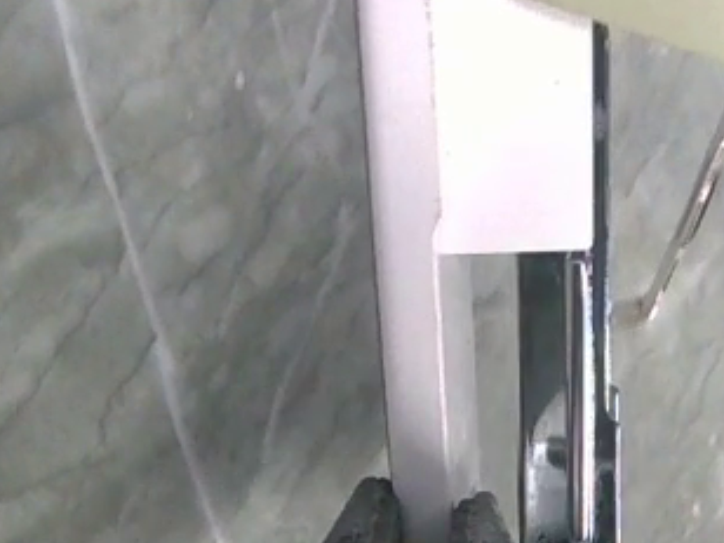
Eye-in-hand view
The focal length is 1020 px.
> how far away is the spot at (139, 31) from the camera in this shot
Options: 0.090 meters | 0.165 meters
0.165 meters
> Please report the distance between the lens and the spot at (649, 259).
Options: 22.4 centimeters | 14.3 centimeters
22.4 centimeters
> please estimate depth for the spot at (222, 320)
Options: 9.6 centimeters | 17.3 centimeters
17.3 centimeters
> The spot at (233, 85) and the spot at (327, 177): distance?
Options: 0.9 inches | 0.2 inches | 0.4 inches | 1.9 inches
0.9 inches
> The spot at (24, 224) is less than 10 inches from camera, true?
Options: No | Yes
Yes
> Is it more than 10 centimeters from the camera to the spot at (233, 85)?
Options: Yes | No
Yes
